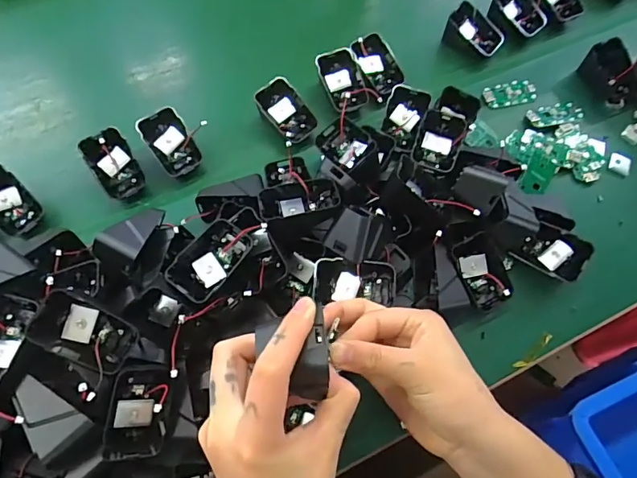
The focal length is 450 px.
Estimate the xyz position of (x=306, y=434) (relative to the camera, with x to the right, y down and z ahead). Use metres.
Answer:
(-0.006, 0.108, 0.249)

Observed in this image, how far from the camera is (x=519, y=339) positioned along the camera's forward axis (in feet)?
1.398

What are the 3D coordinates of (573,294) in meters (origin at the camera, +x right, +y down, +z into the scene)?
(0.255, 0.055, 0.449)

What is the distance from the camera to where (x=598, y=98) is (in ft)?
1.731

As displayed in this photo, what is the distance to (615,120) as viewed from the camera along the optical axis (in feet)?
1.740

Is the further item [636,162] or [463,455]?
[636,162]

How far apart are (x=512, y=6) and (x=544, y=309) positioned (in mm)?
392

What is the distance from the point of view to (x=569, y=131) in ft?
1.672

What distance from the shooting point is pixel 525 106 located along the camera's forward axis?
1.731 ft

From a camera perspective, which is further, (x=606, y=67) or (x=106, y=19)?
(x=106, y=19)

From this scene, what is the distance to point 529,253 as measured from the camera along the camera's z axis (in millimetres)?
452

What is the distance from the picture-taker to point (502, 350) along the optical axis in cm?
42.4

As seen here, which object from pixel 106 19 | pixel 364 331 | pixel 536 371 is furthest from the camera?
pixel 536 371

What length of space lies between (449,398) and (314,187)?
0.210m

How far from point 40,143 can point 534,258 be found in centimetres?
53.9

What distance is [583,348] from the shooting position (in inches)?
45.24

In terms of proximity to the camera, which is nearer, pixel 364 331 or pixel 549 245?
pixel 364 331

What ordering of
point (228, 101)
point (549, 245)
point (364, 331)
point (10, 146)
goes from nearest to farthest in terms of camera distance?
point (364, 331), point (549, 245), point (10, 146), point (228, 101)

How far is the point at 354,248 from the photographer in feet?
1.268

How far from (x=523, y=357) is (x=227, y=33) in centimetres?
62.3

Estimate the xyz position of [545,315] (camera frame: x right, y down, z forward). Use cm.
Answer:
(22.4, 7.5, 44.3)

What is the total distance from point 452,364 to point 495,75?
0.407 m

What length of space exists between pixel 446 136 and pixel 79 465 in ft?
1.407
